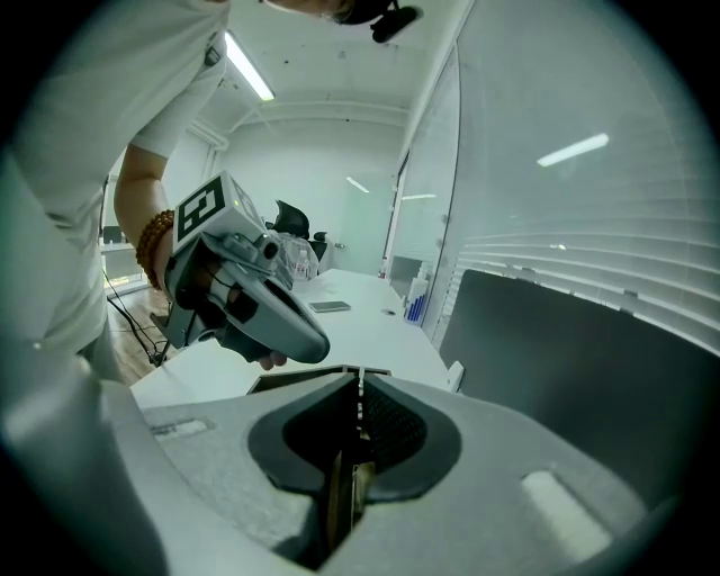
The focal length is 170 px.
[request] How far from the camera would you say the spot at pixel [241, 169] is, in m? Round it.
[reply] 2.36 m
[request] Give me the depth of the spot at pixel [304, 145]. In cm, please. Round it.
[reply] 219 cm
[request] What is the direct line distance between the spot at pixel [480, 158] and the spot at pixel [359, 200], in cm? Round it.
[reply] 214 cm
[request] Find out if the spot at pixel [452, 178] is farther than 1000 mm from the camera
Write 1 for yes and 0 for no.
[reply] 0
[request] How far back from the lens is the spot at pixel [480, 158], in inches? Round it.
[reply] 14 in
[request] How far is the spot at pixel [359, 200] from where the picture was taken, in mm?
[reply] 2268 mm
